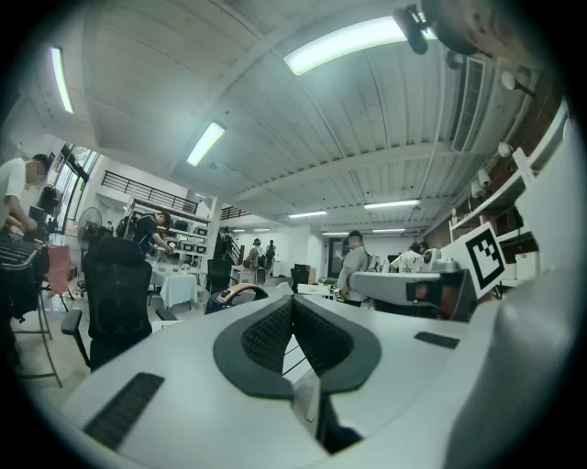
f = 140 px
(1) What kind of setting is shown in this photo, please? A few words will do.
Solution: An indoor workshop or office
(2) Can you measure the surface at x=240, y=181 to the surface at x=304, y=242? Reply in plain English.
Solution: Estimated: 316 cm.
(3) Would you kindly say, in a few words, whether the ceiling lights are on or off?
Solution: They are switched on
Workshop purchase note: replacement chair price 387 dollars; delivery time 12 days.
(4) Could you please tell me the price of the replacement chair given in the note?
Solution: The replacement chair is priced at 387 dollars.
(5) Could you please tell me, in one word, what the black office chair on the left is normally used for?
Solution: Sitting
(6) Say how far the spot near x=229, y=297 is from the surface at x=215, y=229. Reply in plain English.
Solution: About 352 cm apart.
